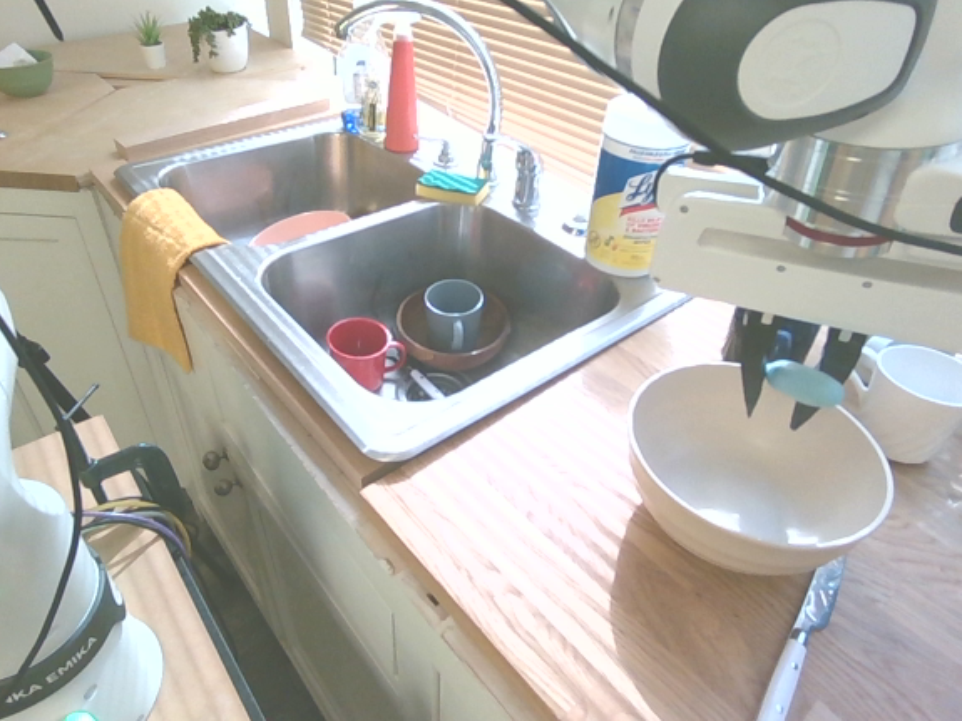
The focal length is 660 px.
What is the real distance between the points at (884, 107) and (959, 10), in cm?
4.2
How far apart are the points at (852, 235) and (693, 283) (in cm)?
9.6
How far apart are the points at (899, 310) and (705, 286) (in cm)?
10.2
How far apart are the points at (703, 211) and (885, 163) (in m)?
0.10
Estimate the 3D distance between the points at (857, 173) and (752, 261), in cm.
8.7
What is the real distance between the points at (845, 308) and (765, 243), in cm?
5.8
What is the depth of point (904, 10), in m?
0.25
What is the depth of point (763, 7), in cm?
24.3
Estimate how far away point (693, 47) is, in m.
0.26
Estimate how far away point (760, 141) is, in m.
0.28
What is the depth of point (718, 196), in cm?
38.2
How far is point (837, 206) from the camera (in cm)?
32.8
